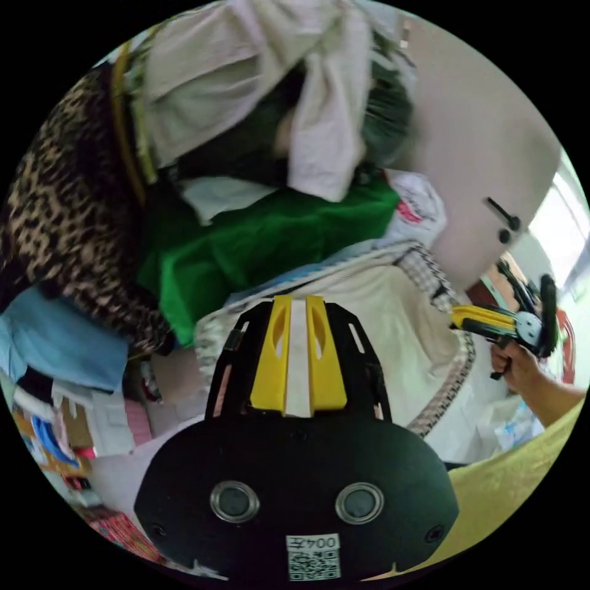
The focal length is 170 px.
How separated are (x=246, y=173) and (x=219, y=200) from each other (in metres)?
0.07

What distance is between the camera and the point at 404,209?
47.0 cm

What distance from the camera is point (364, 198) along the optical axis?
1.279 feet

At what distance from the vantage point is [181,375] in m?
0.80

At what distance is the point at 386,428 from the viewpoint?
0.05m

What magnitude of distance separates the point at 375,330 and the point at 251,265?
284 mm

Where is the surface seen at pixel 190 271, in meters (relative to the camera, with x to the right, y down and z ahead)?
(-0.197, -0.055, 0.285)

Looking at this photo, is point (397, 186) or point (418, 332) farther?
point (397, 186)

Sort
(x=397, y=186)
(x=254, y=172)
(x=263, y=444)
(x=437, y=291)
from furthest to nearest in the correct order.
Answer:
(x=397, y=186) > (x=437, y=291) > (x=254, y=172) > (x=263, y=444)

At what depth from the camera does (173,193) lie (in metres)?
0.28

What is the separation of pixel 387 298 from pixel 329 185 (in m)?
0.25

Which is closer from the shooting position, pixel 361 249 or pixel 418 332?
pixel 418 332

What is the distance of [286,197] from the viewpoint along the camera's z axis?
33.3 centimetres

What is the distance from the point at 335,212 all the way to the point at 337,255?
12.6 cm

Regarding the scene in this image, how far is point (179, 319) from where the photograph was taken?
12.21 inches

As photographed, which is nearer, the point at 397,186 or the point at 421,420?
the point at 421,420

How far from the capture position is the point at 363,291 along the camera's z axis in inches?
13.20

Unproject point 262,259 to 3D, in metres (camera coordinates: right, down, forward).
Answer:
(-0.071, -0.087, 0.356)

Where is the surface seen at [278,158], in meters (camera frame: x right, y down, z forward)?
(-0.035, -0.267, 0.261)

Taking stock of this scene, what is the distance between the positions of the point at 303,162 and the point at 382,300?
30.6cm

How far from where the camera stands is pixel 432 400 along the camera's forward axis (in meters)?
0.27

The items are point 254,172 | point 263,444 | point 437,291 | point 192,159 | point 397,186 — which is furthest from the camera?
point 397,186

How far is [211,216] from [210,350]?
0.22 meters
